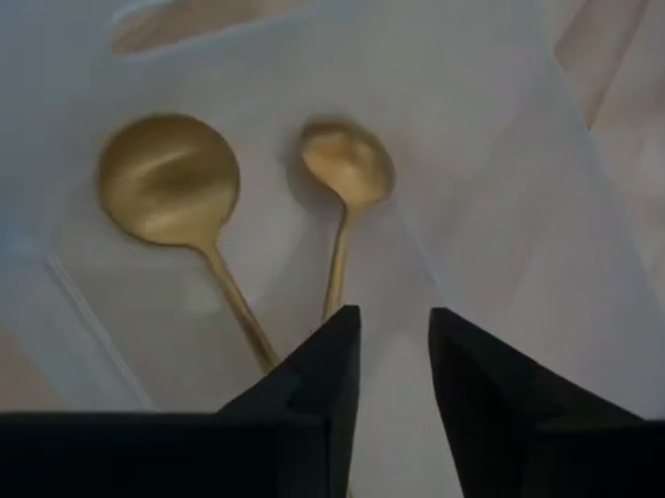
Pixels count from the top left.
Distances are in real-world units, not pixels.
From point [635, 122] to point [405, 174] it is 19.1cm.
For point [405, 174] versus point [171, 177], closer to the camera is point [171, 177].
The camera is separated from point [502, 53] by 22.4cm.
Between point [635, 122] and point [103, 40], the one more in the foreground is point [103, 40].
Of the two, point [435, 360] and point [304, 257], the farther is point [304, 257].
